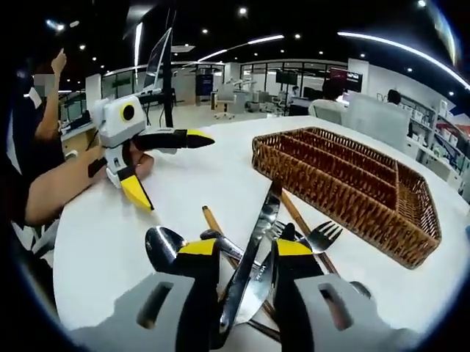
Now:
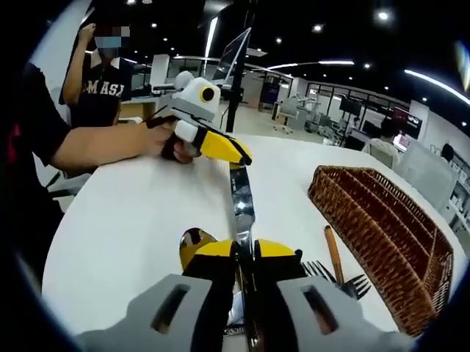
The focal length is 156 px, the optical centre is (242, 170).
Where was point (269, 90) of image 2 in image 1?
[203, 82]
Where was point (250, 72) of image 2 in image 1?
[181, 69]
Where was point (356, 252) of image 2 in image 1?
[314, 203]
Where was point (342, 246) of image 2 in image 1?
[298, 201]
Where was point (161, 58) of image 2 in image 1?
[93, 79]
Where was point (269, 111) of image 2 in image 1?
[207, 103]
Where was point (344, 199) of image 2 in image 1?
[283, 159]
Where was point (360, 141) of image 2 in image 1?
[304, 107]
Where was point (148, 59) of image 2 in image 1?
[81, 84]
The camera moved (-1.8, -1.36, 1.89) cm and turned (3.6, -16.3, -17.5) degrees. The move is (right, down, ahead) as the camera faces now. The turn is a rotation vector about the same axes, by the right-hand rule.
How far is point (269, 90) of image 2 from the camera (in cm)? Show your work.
Same point in image 1: (203, 82)
Lens distortion: too large to triangulate
Depth ≈ 524.5 cm
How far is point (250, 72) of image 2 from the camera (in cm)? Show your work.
Same point in image 1: (181, 69)
Lens distortion: too large to triangulate
Depth ≈ 504.4 cm
